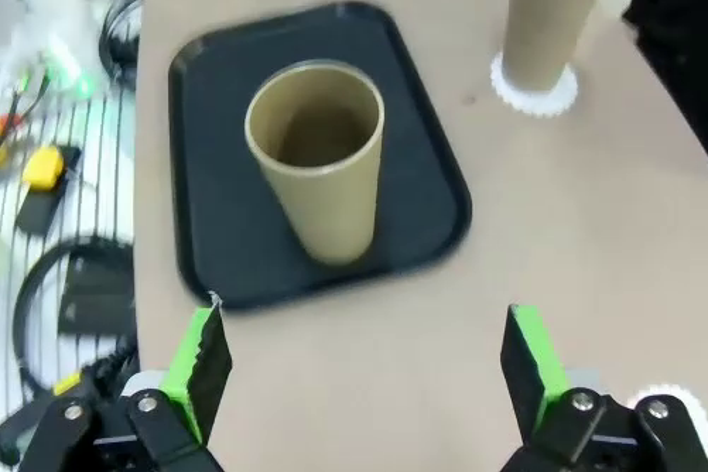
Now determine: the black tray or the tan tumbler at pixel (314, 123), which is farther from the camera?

the black tray

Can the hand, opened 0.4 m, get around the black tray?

yes

